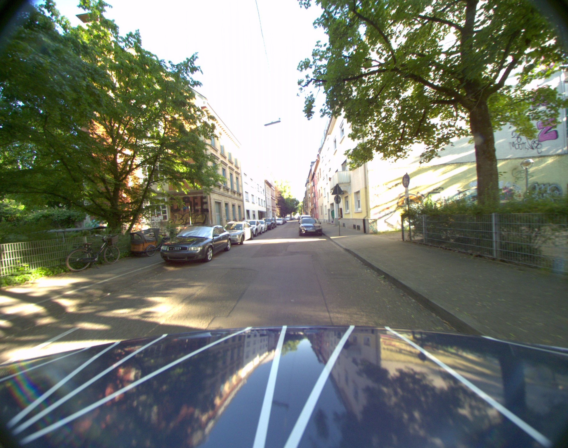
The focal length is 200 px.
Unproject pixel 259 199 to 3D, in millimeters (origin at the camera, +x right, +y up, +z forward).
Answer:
(-5116, 5341, 39700)

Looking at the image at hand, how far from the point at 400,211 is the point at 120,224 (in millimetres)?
16752

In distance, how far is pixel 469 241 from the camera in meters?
5.34

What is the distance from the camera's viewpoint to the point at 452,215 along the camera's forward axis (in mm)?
6077

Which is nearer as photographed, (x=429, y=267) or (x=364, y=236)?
(x=429, y=267)

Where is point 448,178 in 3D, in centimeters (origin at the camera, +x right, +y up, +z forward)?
(970, 286, 1188)

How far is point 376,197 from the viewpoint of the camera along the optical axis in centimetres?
1223

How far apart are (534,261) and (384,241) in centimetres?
598

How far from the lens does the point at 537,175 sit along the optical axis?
11.6m

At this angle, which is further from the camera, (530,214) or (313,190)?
(313,190)

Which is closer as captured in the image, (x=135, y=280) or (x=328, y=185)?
(x=135, y=280)

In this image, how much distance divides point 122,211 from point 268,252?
991 cm

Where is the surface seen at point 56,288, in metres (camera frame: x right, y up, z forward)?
(-6.32, -1.71, 5.51)

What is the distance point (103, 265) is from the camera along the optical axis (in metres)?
7.67

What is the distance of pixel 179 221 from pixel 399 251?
16.6 m

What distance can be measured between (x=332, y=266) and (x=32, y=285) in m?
8.87

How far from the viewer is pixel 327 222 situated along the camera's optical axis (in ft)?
103

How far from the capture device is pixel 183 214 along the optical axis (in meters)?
17.2

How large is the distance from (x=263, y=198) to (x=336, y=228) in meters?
24.6

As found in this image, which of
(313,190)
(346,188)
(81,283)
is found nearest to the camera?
(81,283)

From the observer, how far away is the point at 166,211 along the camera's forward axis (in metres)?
17.4

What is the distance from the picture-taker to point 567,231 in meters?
3.33

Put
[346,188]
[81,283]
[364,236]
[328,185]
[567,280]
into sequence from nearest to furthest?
[567,280] → [81,283] → [364,236] → [346,188] → [328,185]
